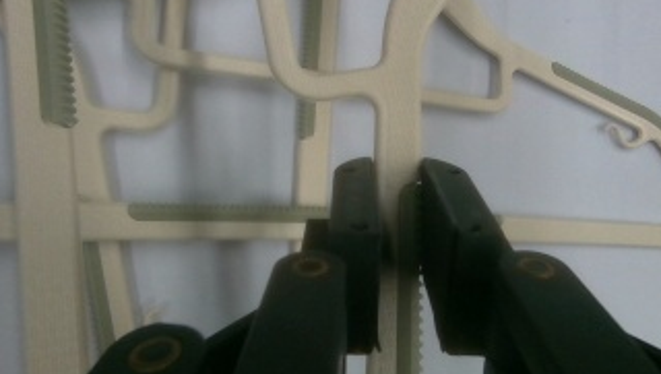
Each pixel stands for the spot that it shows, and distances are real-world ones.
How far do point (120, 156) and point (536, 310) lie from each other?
0.139 meters

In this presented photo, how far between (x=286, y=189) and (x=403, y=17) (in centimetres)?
9.6

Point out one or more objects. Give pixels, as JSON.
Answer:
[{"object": "cream hanger", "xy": [397, 40]}]

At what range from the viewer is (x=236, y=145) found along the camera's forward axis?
6.52 inches

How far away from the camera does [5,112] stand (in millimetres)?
145

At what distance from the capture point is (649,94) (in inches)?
9.00

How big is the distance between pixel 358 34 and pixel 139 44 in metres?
0.081

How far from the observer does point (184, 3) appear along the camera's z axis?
15.7 cm

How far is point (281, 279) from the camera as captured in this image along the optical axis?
6.7 cm

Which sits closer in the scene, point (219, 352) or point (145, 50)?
point (219, 352)

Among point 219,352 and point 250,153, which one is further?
point 250,153

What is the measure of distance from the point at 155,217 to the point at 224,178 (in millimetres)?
26

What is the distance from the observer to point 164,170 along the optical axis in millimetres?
159

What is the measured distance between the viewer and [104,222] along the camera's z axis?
0.501 ft

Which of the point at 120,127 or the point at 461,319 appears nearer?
the point at 461,319

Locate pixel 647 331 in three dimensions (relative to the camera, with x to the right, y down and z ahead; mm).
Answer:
(168, 77, 232)

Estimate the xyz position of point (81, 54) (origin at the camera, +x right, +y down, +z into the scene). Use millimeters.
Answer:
(-82, -44, 151)

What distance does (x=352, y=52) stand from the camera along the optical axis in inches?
6.99
